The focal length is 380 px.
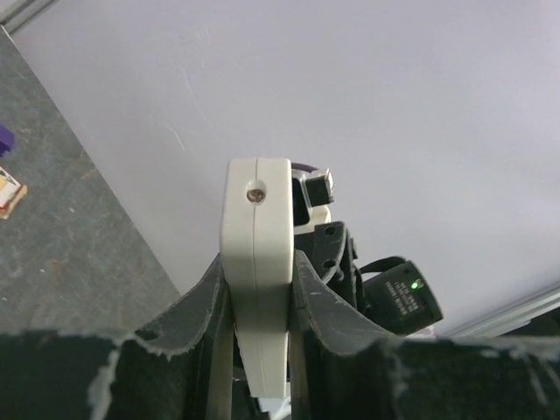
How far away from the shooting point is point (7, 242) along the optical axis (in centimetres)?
45.9

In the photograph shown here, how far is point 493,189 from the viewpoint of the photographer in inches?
30.07

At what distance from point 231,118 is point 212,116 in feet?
0.127

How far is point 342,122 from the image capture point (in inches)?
29.31

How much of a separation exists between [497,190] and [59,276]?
0.792 m

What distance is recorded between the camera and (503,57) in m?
0.707

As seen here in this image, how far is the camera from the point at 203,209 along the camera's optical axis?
0.788 metres

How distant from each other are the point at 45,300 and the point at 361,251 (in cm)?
57.9

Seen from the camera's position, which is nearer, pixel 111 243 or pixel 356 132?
pixel 111 243

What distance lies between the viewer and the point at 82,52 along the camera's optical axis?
0.730m

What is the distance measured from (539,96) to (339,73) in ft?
1.236

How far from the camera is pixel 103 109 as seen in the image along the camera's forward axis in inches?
29.57

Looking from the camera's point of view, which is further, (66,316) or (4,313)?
(66,316)

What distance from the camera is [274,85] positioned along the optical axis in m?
0.733

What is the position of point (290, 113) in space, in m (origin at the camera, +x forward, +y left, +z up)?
(0.743, -0.019, 0.189)

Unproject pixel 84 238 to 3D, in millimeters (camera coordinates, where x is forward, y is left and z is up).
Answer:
(598, 317, -46)

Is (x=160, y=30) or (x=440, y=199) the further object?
(x=440, y=199)
